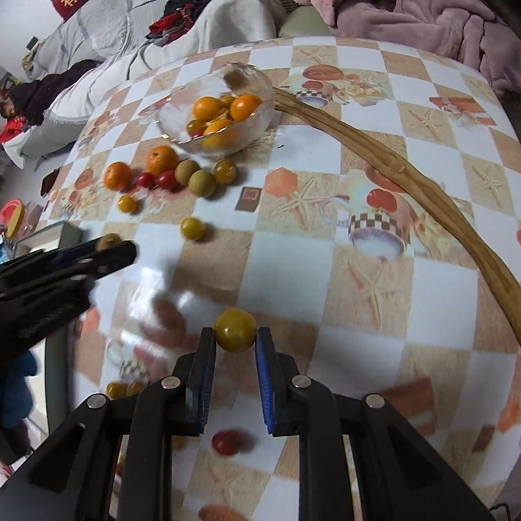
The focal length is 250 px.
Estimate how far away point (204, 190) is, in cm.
21.4
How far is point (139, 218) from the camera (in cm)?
25.7
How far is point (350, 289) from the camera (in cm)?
16.5
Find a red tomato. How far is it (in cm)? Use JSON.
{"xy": [167, 181], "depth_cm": 23.4}
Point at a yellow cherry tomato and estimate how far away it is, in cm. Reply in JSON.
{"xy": [234, 328], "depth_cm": 12.0}
